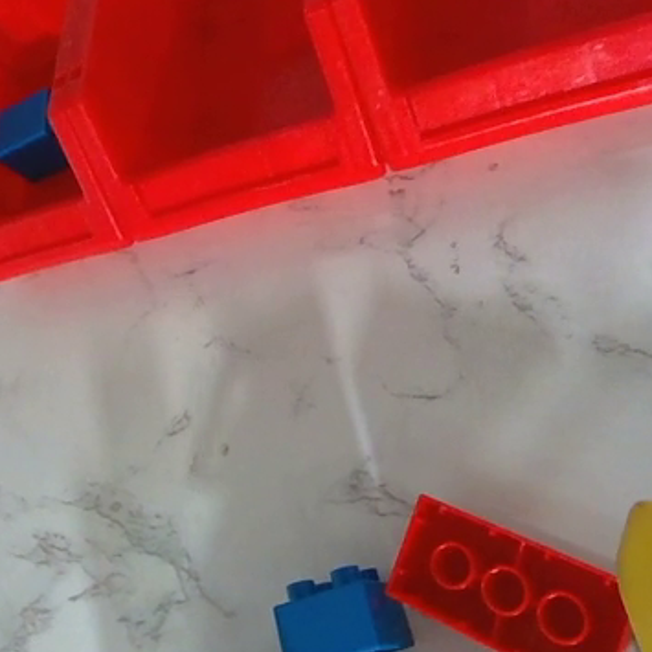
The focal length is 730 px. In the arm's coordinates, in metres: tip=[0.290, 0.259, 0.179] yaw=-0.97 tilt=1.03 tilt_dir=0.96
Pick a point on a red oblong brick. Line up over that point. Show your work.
Red oblong brick: pixel (509, 610)
Going straight down, the gripper lands at: (523, 602)
Error right in the picture ≈ -0.004 m
Error up in the picture ≈ -0.002 m
Picture right, in the arm's axes = (cos(yaw), sin(yaw)) = (cos(-0.97), sin(-0.97)) = (0.565, -0.825)
Picture up, in the arm's axes = (-sin(yaw), cos(yaw)) = (0.825, 0.565)
Move = error right × picture right + error up × picture up = -0.004 × (0.565, -0.825) + (-0.002) × (0.825, 0.565) = (-0.004, 0.002) m
Goal = tip + move = (0.290, 0.259) + (-0.004, 0.002) = (0.286, 0.261) m
Length of the move = √((-0.004)² + 0.002²) = 0.004 m
Already lined up (within 0.02 m)? 0.004 < 0.02, so yes
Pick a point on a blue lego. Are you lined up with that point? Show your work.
Blue lego: pixel (26, 133)
Going straight down, the gripper lands at: (523, 602)
Error right in the picture ≈ -0.216 m
Error up in the picture ≈ 0.232 m
Picture right, in the arm's axes = (cos(yaw), sin(yaw)) = (cos(-0.97), sin(-0.97)) = (0.565, -0.825)
Picture up, in the arm's axes = (-sin(yaw), cos(yaw)) = (0.825, 0.565)
Move = error right × picture right + error up × picture up = -0.216 × (0.565, -0.825) + 0.232 × (0.825, 0.565) = (0.069, 0.309) m
Goal = tip + move = (0.290, 0.259) + (0.069, 0.309) = (0.359, 0.568) m
Length of the move = √(0.069² + 0.309²) = 0.317 m
Lined up (within 0.02 m)? 0.317 ≥ 0.02, so no
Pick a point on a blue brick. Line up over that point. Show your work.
Blue brick: pixel (344, 623)
Going straight down, the gripper lands at: (523, 602)
Error right in the picture ≈ -0.049 m
Error up in the picture ≈ -0.005 m
Picture right, in the arm's axes = (cos(yaw), sin(yaw)) = (cos(-0.97), sin(-0.97)) = (0.565, -0.825)
Picture up, in the arm's axes = (-sin(yaw), cos(yaw)) = (0.825, 0.565)
Move = error right × picture right + error up × picture up = -0.049 × (0.565, -0.825) + (-0.005) × (0.825, 0.565) = (-0.032, 0.038) m
Goal = tip + move = (0.290, 0.259) + (-0.032, 0.038) = (0.258, 0.297) m
Length of the move = √((-0.032)² + 0.038²) = 0.050 m
Already lined up (within 0.02 m)? 0.050 ≥ 0.02, so no
